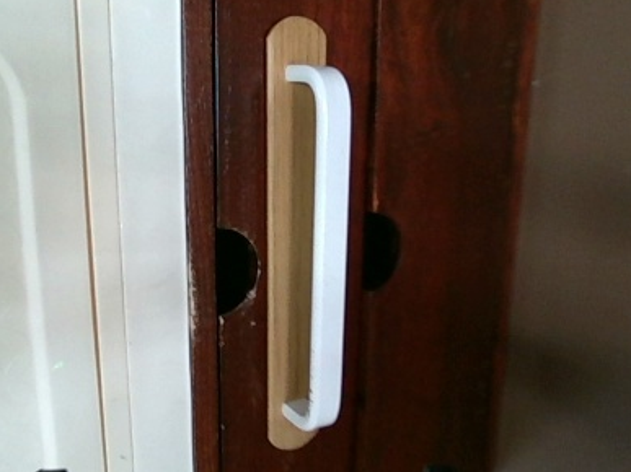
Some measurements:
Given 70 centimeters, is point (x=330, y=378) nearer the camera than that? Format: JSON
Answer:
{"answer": true}
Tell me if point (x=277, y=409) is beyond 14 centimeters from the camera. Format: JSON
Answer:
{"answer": true}
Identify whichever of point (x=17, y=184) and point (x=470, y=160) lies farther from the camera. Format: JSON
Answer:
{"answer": "point (x=470, y=160)"}
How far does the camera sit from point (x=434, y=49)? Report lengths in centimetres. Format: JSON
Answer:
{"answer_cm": 31.5}
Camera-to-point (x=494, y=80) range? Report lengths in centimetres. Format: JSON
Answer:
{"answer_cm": 34.2}
